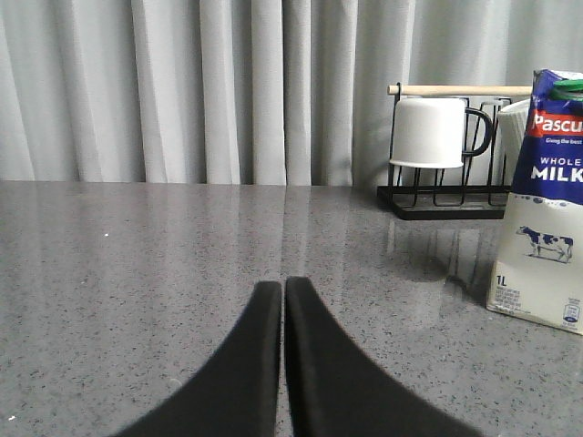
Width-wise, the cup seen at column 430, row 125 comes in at 9cm.
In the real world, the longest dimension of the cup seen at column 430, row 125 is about 13cm.
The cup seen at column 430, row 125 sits 58cm from the camera.
